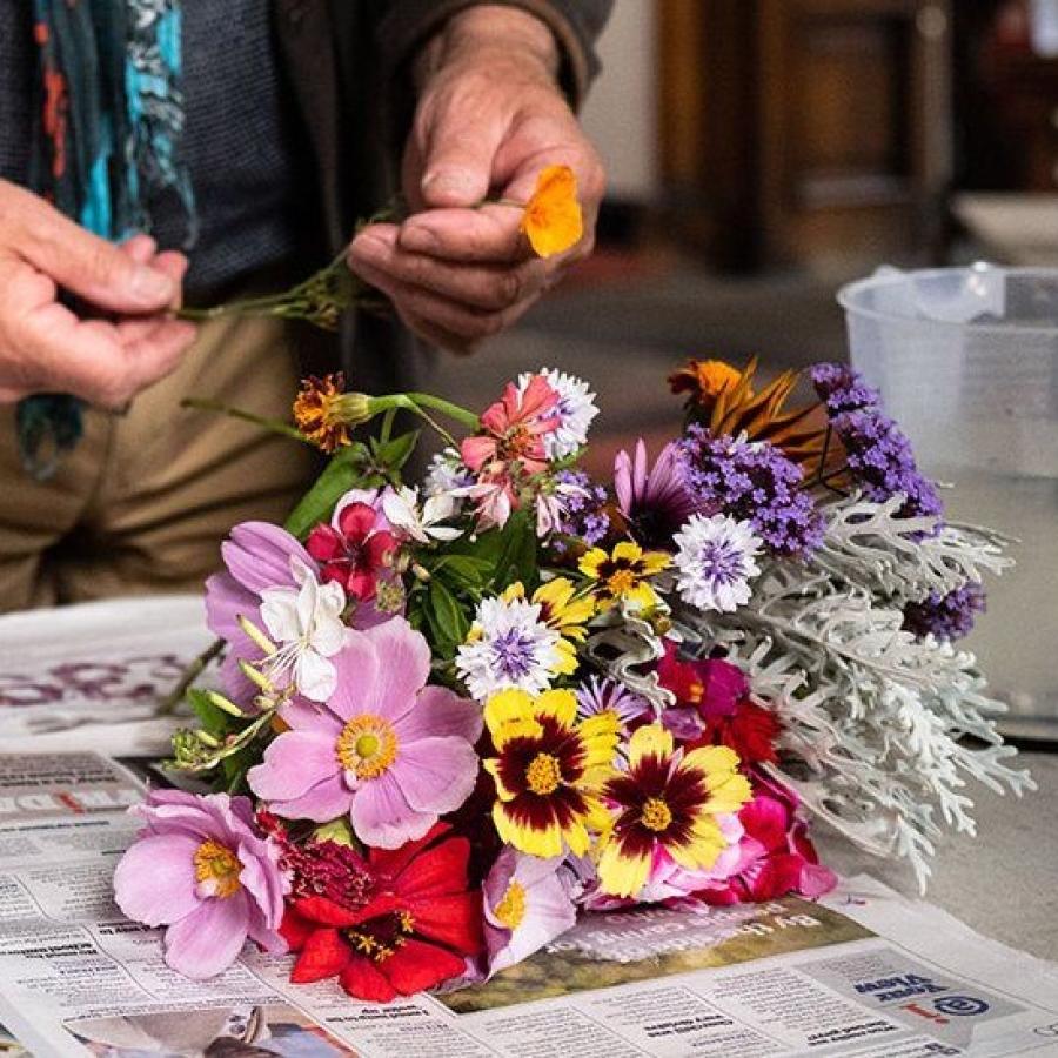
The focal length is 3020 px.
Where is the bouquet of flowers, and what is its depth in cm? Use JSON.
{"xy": [567, 678], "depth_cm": 106.4}
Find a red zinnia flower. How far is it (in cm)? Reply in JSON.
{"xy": [390, 922], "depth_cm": 101.2}
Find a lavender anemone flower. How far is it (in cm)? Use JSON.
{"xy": [203, 879], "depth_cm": 102.4}
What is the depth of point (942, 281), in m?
1.337
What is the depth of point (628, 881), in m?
1.022
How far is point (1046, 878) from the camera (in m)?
1.130
